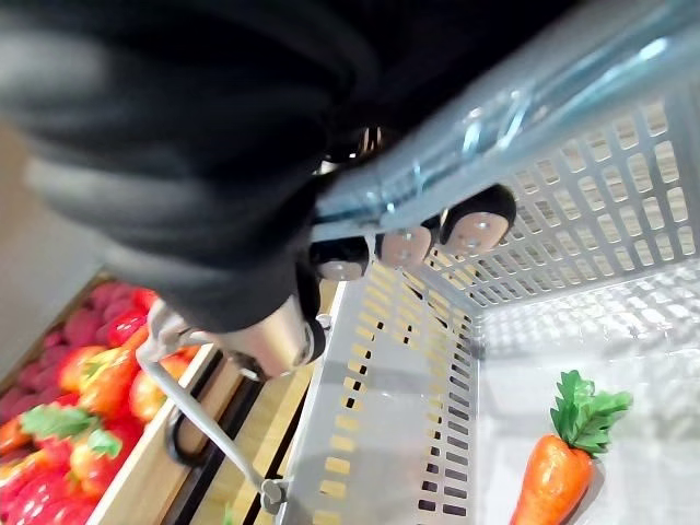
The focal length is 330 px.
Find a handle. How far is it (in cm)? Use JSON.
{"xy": [547, 103], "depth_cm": 4.9}
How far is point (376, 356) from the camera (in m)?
0.261
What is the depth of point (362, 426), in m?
0.233
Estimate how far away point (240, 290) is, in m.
0.067
